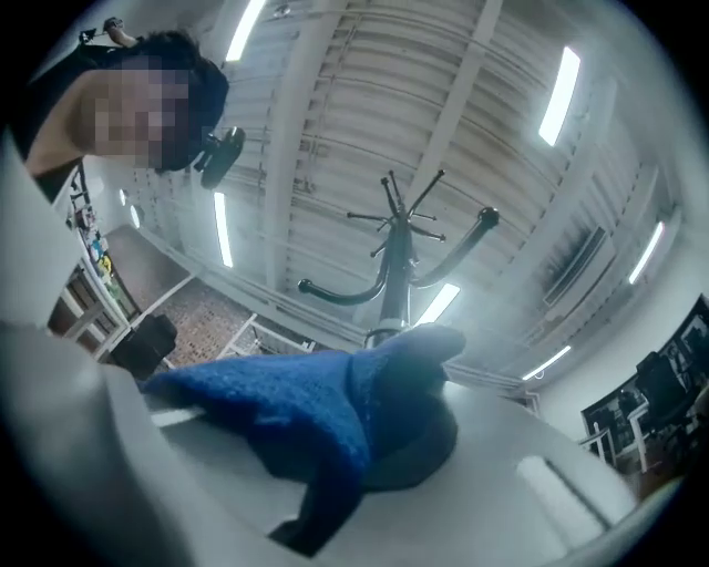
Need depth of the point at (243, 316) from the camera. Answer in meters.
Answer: 2.74 metres from the camera.
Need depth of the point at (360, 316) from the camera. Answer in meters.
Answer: 2.72 metres from the camera.
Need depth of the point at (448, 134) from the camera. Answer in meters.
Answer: 1.15 metres from the camera.
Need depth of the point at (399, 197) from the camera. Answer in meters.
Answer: 0.65 metres from the camera.
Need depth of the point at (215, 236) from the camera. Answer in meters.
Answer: 2.71 metres from the camera.
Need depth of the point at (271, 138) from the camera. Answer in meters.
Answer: 1.45 metres from the camera.
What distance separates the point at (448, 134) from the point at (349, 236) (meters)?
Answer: I get 1.68 metres.
